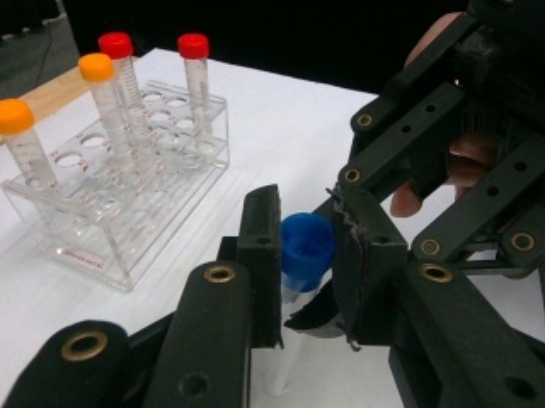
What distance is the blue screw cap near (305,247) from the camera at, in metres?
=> 0.10 metres
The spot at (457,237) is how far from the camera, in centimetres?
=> 10 centimetres
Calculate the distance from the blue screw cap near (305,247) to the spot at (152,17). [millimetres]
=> 1303 millimetres
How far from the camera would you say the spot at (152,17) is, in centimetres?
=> 118 centimetres
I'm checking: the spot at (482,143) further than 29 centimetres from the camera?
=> no
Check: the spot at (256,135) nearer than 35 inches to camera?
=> yes
